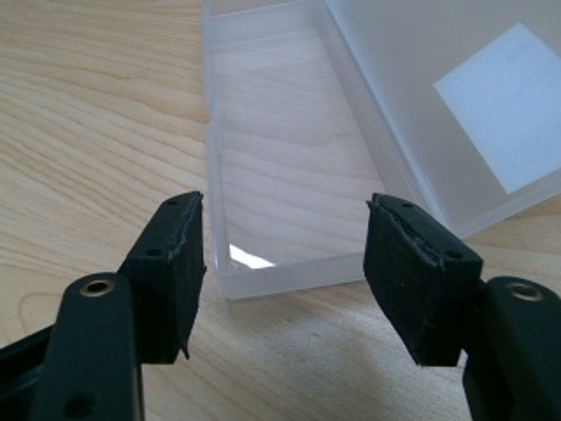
**Question:** Find the depth of point 220,314. In cm, please.
**Answer:** 13.1 centimetres

**Question:** Find the depth of point 21,169. In cm, please.
**Answer:** 18.2 centimetres

**Question:** Find the depth of point 344,46. In cm, please.
**Answer:** 21.4 centimetres

**Question:** Find the depth of point 186,172. In cm, please.
**Answer:** 17.2 centimetres

**Question:** Find the depth of point 71,23. In cm, please.
**Answer:** 27.2 centimetres

**Question:** Find the depth of point 325,21. In cm, please.
**Answer:** 23.4 centimetres

